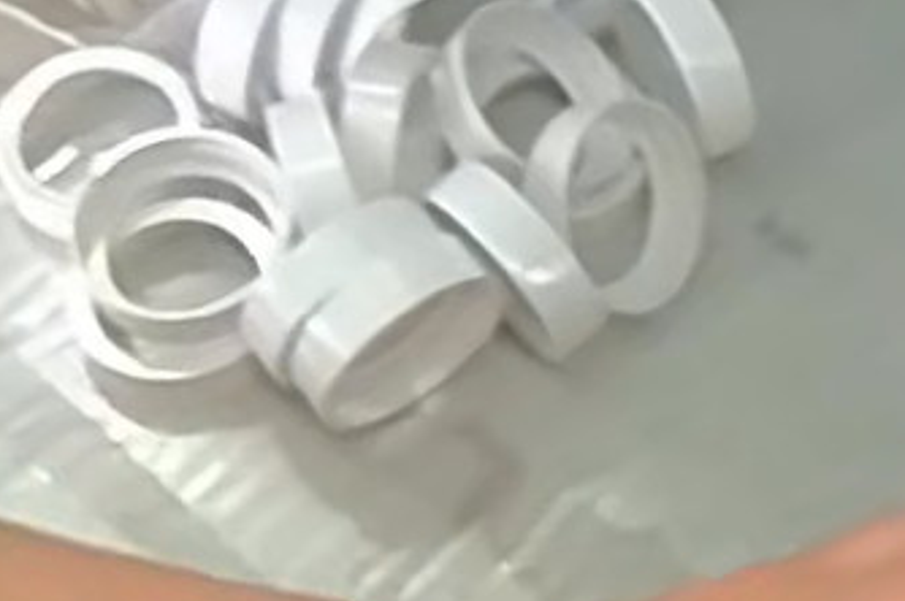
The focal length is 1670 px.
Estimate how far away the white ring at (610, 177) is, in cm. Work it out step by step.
Edge pixels: (562, 110), (687, 283)
True size ~ 5.3 cm
Apparent size = sqrt((687 - 562)**2 + (283 - 110)**2) = 213 px
Depth = focal length * true size / apparent size = 1670 * 5.3 / 213 = 41.6 cm
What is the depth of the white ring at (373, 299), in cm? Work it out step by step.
Edge pixels: (285, 387), (453, 234)
True size ~ 5.4 cm
Apparent size = sqrt((453 - 285)**2 + (387 - 234)**2) = 227 px
Depth = focal length * true size / apparent size = 1670 * 5.4 / 227 = 39.7 cm
